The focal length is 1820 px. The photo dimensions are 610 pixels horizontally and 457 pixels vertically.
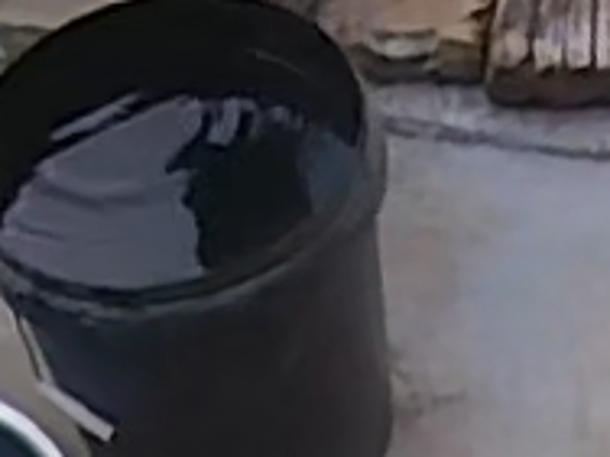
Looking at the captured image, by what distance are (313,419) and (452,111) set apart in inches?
16.06

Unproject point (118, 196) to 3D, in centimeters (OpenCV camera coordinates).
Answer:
(-13.4, -2.3, 131.0)

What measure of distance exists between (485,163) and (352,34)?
17.1cm

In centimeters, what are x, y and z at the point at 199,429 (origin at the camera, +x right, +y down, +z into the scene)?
(-7.8, 14.8, 133.8)

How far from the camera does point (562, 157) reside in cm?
164.0

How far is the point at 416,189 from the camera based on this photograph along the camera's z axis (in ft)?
5.417

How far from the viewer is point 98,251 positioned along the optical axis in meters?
1.290

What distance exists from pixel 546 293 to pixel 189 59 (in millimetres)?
412

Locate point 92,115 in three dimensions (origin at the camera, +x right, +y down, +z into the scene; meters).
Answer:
(-0.152, -0.081, 1.303)

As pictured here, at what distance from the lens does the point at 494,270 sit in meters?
1.597

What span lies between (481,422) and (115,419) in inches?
12.95

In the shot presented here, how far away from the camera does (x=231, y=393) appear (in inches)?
51.97

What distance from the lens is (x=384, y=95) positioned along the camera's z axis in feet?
5.500

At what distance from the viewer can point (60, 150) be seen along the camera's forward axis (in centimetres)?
129.3

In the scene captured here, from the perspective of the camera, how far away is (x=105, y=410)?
4.332ft

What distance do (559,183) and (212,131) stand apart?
40.6 cm

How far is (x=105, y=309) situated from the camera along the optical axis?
3.907ft
